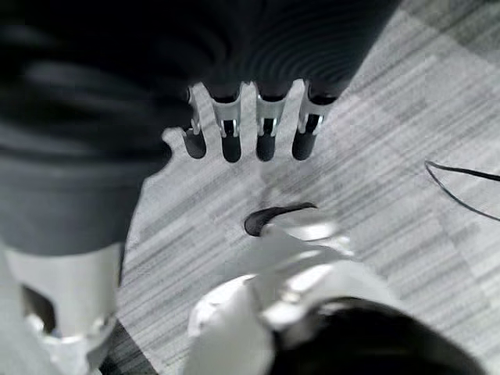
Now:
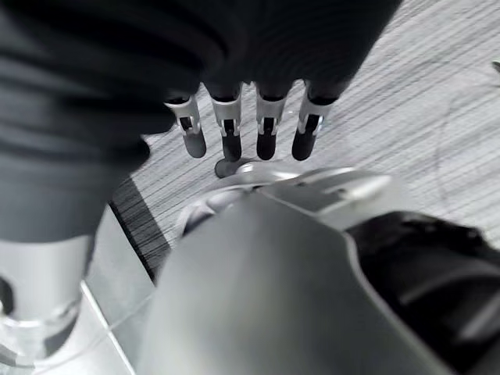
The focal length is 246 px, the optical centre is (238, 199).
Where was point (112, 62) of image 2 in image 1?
on the gripper
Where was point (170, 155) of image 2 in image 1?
[144, 275]
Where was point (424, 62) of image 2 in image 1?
[366, 193]
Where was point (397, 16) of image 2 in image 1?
[341, 155]
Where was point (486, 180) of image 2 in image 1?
[425, 288]
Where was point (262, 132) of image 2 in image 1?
on the gripper
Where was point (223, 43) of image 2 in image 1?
on the gripper
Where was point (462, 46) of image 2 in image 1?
[397, 180]
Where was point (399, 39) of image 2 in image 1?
[344, 175]
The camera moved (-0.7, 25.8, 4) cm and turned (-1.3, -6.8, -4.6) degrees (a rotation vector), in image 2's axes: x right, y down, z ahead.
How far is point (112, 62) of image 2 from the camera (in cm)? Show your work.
Same point in image 1: it moves with the camera, so can't triangulate
Depth by eye ~ 5.0 cm
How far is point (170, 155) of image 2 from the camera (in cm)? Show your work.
Same point in image 1: (144, 275)
Lens distortion: small
With the camera's turn undone = (144, 275) rotated by (1.3, 6.8, 4.6) degrees = (171, 260)
Disparity in y = 260 - 155 = 105 px
Pixels from centre = 260 - 199 = 61 px
Depth = (focal length * move down - pixels from centre * move ahead) / disparity = (246 * 25.8 - 61 * 4) / 105 = (6346.8 - 244) / 105 = 6102.8 / 105 = 58.1 cm
